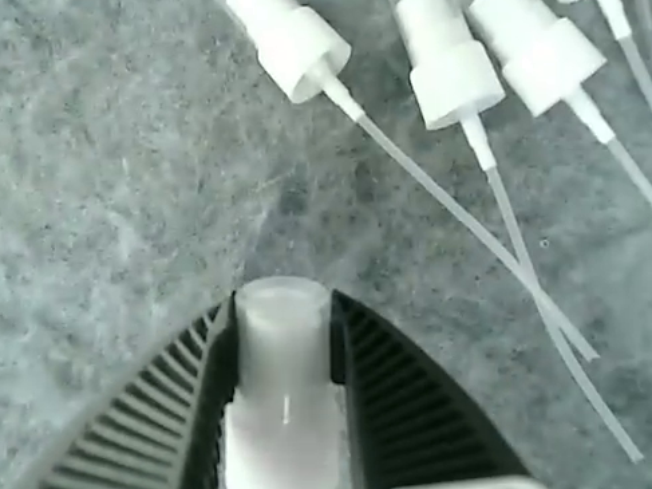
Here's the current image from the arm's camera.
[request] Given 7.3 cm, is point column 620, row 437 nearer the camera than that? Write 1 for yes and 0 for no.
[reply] 0
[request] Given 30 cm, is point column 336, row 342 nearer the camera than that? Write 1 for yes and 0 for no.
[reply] 1
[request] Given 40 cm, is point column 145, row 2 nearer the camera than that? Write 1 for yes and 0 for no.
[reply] 1
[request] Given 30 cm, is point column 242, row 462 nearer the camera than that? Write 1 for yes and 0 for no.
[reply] 1
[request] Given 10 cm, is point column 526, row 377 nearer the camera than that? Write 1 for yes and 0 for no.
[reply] 0
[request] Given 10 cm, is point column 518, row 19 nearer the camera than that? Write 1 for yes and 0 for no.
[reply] 0
